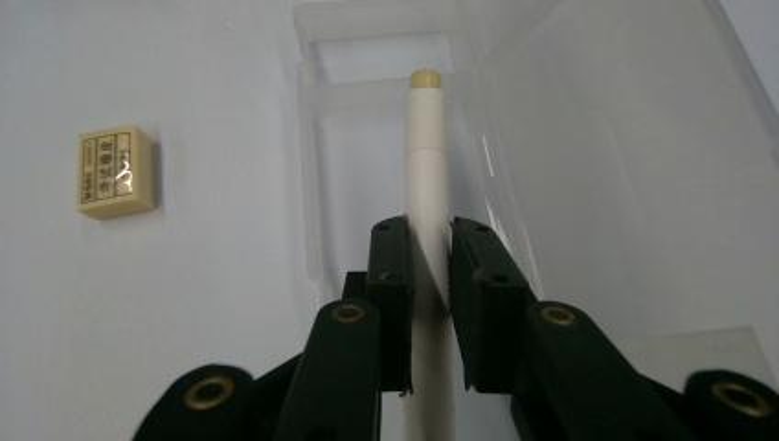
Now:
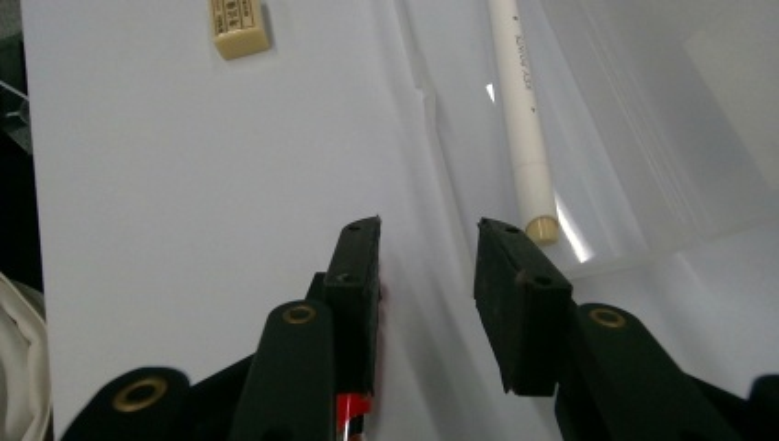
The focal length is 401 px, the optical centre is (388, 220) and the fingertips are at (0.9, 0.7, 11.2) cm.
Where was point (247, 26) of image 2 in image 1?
[120, 193]
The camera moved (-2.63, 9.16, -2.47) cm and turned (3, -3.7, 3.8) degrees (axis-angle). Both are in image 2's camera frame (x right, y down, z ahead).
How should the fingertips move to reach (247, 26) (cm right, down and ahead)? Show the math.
Same point in image 1: (120, 193)
Lens distortion: small
Corrected for the turn = (120, 193) rotated by (-3, 3.7, -3.8) degrees = (156, 231)
Shift in y = 231 − 26 = 205 px
Pixels from centre = 231 − 220 = 11 px
Depth = (focal length × move down − pixels from centre × move ahead) / shift = (401 × 9.16 − 11 × (-2.47)) / 205 = (3673.16 − (-27.17)) / 205 = 3700.33 / 205 = 18.1 cm
Right of the camera = (x − centre x) × depth / focal length = (247 − 388) × 18.1 / 401 = -6.4 cm
Down from the camera = (y − centre y) × depth / focal length = (26 − 220) × 18.1 / 401 = -8.8 cm
Offset = (right, down, depth) − fingertips = (-6.4, -8.8, 18.1) − (0.9, 0.7, 11.2) = (-7.3, -9.5, 6.9) cm
Between the fingers? no
